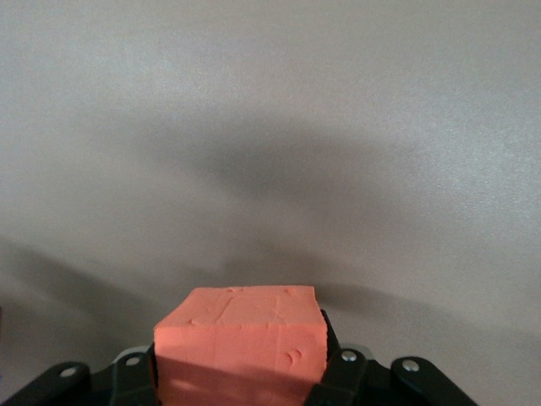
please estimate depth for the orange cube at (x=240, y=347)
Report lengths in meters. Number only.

0.111

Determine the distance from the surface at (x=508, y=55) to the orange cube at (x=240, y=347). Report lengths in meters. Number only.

0.182

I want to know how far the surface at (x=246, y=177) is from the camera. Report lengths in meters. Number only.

0.207

